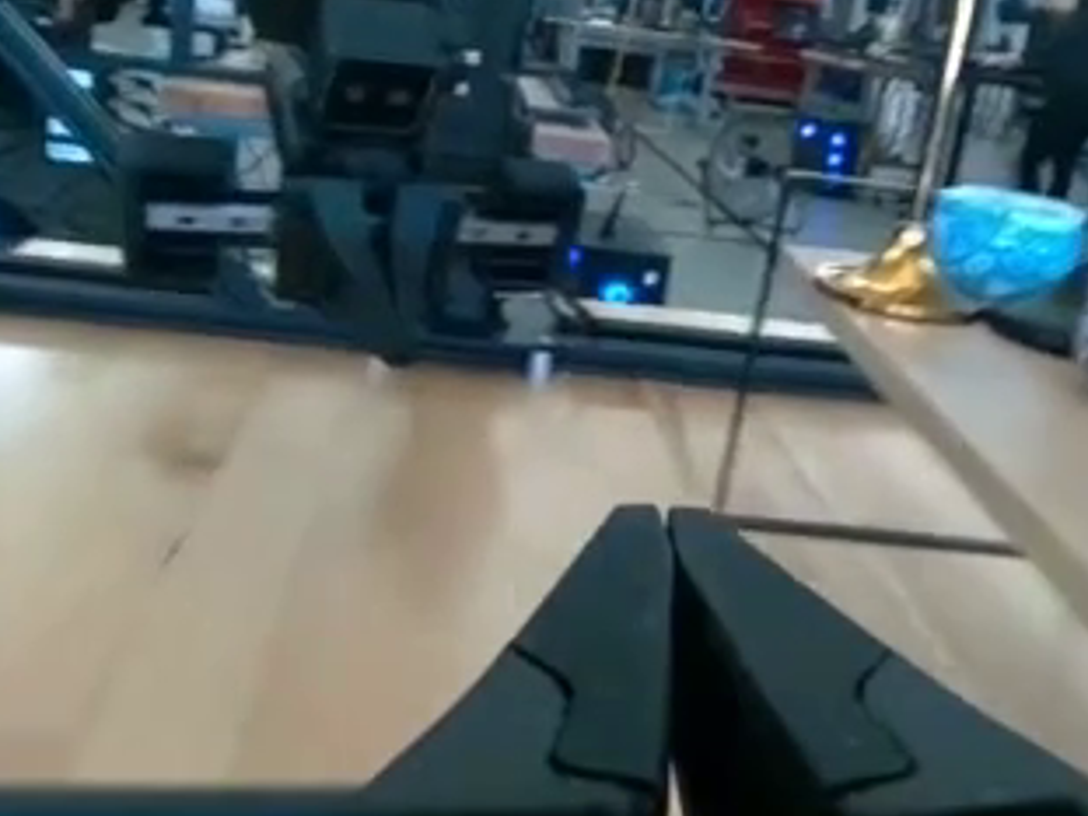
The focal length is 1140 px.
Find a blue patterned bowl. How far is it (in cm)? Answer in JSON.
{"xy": [1009, 232], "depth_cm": 45.8}
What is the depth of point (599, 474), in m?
0.614
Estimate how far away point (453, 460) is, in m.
0.604
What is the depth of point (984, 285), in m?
0.456
